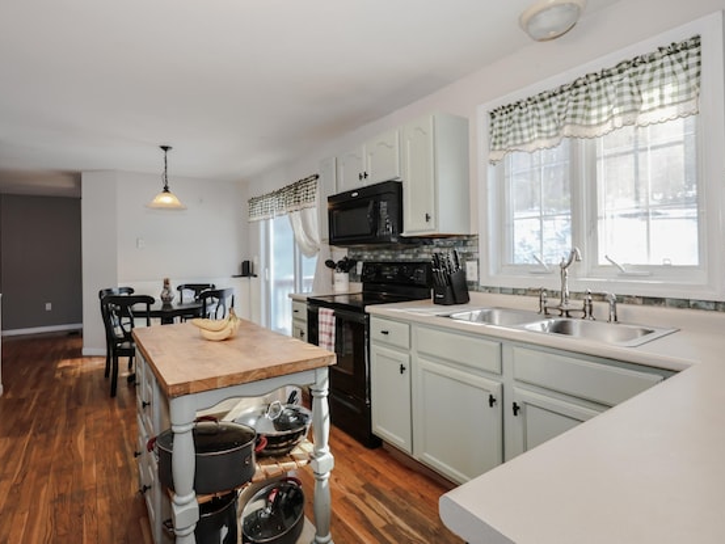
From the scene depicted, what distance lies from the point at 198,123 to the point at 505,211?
8.40 feet

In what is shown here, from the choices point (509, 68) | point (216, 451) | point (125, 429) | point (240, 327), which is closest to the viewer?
point (216, 451)

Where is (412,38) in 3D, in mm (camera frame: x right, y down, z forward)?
(259, -1215, 2243)

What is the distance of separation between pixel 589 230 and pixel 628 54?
80 cm

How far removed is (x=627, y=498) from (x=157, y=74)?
298 cm

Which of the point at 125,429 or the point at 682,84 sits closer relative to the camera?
the point at 682,84

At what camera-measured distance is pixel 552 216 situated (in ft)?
7.73

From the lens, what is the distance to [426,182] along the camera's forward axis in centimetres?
261

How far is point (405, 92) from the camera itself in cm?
295

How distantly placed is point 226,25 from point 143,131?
2.06 metres

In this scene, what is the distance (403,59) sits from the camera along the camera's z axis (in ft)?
8.11

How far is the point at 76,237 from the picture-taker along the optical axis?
7.16 metres

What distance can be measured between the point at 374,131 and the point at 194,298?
273 cm

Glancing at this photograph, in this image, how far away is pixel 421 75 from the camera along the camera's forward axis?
106 inches

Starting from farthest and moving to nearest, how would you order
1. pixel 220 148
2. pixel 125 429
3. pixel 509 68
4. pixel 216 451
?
pixel 220 148
pixel 125 429
pixel 509 68
pixel 216 451

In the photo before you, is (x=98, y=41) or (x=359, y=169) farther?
(x=359, y=169)

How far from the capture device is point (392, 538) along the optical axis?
1.78 metres

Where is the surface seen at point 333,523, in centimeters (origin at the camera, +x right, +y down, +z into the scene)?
(-13, 110, 188)

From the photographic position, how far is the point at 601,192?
2.14m

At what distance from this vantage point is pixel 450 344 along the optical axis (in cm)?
207

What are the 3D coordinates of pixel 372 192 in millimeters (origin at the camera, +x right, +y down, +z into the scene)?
(71, -543, 2920)

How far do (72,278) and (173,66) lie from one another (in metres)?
6.17

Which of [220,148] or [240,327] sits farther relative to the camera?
[220,148]
